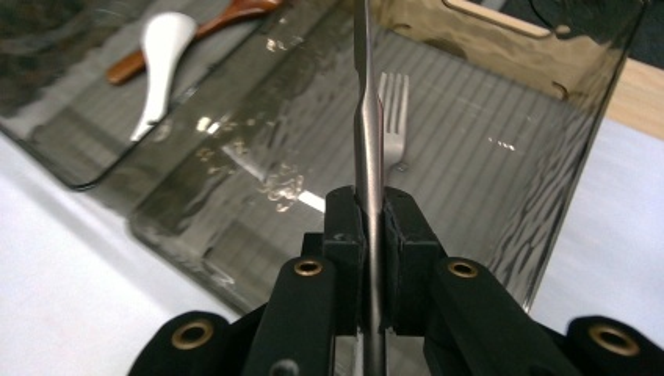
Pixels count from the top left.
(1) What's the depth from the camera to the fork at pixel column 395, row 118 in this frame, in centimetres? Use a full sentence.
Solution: The fork at pixel column 395, row 118 has a depth from the camera of 24.8 centimetres.
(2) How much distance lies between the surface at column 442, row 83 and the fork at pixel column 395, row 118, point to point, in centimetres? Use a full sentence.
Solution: The fork at pixel column 395, row 118 lies at a distance from the surface at column 442, row 83 of about 5.1 centimetres.
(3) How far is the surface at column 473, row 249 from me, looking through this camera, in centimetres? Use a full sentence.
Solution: The z-distance from the camera to the surface at column 473, row 249 is 20.5 centimetres.
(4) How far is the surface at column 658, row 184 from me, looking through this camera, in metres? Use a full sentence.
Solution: The z-distance from the camera to the surface at column 658, row 184 is 0.217 metres.
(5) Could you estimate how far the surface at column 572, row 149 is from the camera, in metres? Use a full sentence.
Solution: The surface at column 572, row 149 lies at roughly 0.165 metres from the camera.
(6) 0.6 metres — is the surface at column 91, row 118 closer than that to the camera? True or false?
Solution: True.
